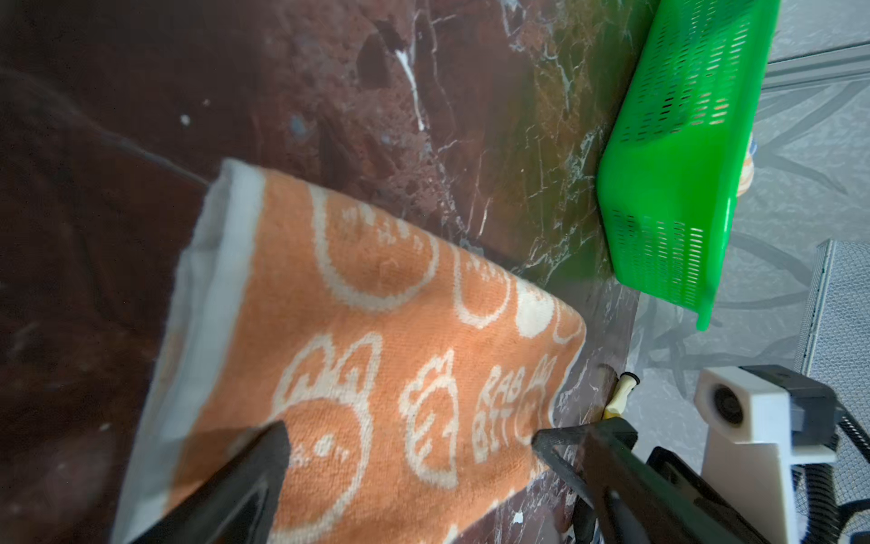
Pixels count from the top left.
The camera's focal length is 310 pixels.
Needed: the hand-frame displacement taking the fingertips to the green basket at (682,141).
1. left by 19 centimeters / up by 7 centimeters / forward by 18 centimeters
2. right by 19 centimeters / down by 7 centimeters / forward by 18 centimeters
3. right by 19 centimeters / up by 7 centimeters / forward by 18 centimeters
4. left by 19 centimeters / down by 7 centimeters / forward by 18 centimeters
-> 3
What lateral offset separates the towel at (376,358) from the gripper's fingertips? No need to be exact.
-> Left by 2 centimeters.
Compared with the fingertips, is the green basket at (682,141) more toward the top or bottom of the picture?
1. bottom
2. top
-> 2
